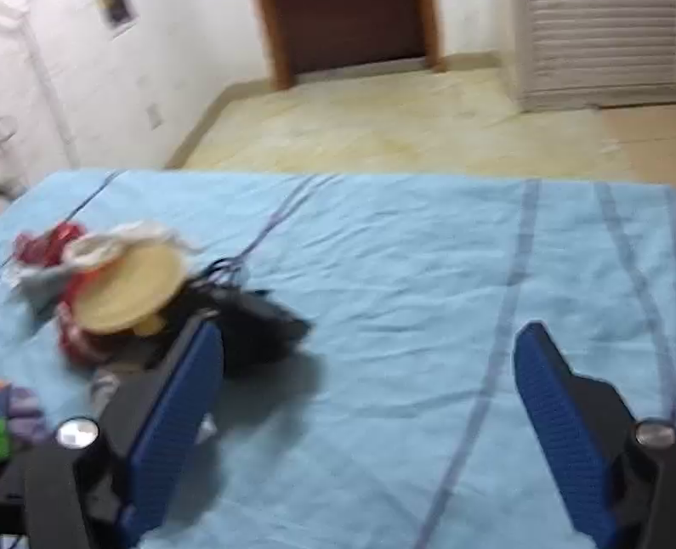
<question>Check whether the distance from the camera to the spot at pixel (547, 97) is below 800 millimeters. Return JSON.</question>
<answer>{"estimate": false}</answer>
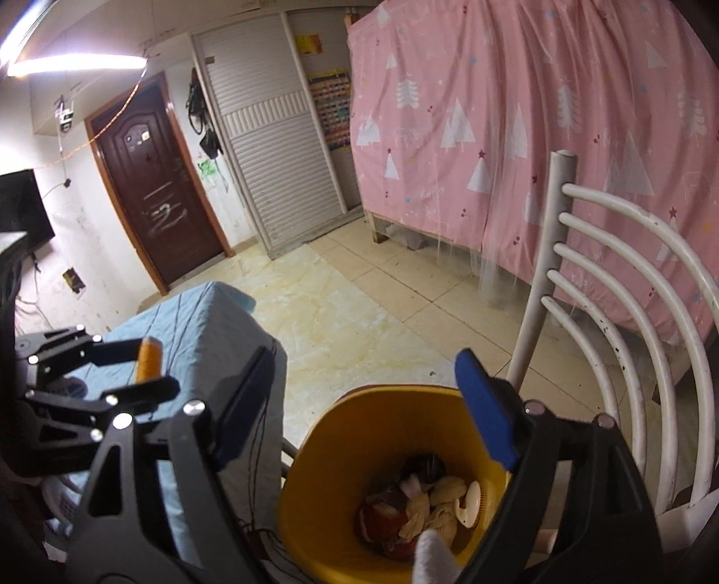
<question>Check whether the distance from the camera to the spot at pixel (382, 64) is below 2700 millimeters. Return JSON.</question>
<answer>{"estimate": true}</answer>
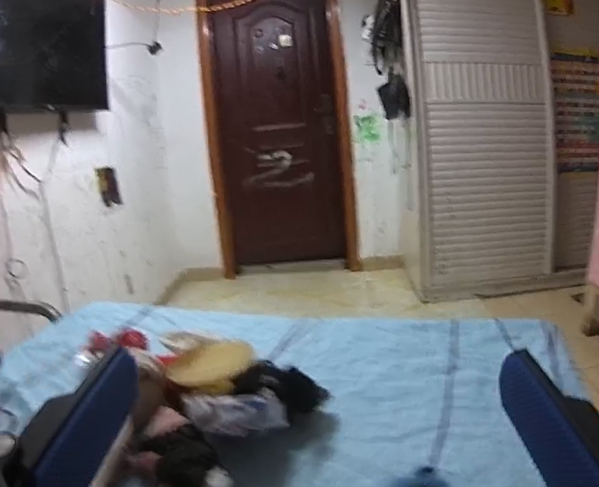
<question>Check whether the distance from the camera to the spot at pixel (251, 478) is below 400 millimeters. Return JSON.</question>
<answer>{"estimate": true}</answer>
